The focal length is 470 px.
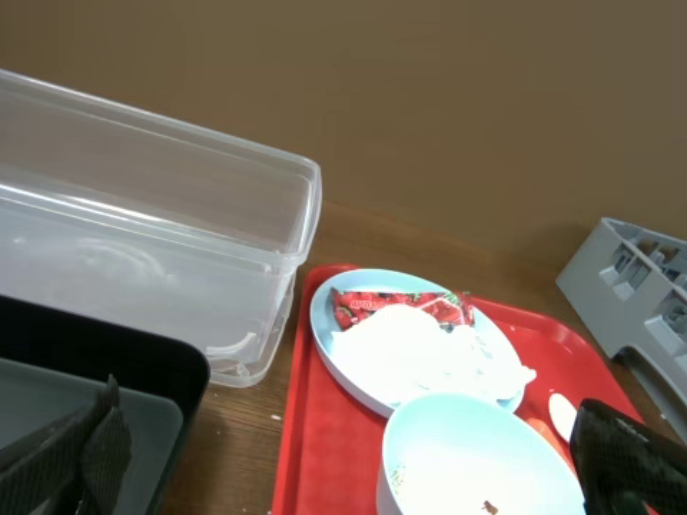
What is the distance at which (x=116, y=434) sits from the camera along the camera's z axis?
0.302 feet

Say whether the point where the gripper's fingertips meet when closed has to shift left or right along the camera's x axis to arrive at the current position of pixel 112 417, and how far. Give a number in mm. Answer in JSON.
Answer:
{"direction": "left", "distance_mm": 45}

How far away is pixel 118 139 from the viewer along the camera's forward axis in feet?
1.353

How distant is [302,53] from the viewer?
530 millimetres

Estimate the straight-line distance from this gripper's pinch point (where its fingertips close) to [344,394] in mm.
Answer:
248

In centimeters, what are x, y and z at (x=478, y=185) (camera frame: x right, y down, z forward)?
(17.5, -9.3, 59.9)

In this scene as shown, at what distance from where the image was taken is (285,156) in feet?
1.376

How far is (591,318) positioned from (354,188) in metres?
0.327

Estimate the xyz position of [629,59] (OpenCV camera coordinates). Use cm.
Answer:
(32.1, -22.3, 51.4)

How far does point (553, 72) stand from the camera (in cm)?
52.5

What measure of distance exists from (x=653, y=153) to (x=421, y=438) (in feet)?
1.636

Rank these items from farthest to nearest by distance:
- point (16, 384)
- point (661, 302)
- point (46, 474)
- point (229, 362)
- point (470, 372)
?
point (661, 302) → point (470, 372) → point (229, 362) → point (16, 384) → point (46, 474)

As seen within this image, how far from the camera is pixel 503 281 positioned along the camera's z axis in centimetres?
57.3

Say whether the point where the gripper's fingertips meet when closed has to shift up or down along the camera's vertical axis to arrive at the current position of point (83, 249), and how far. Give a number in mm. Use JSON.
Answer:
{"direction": "up", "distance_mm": 39}

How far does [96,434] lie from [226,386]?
237 mm

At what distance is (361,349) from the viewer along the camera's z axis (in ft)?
1.219

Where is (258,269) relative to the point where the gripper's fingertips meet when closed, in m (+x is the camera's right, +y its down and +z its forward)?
(-0.050, -0.027, 0.178)

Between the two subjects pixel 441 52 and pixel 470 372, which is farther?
pixel 441 52

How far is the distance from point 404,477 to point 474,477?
0.170 feet

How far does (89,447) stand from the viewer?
82 mm

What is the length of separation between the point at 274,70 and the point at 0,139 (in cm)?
28.1

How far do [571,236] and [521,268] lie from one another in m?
0.085

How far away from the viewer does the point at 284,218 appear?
446mm

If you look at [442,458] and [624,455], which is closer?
[624,455]

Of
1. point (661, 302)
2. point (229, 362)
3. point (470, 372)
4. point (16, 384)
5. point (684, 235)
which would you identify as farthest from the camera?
point (684, 235)

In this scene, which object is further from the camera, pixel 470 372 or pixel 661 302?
pixel 661 302

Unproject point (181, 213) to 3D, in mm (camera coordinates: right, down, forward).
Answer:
(-156, -42, 448)
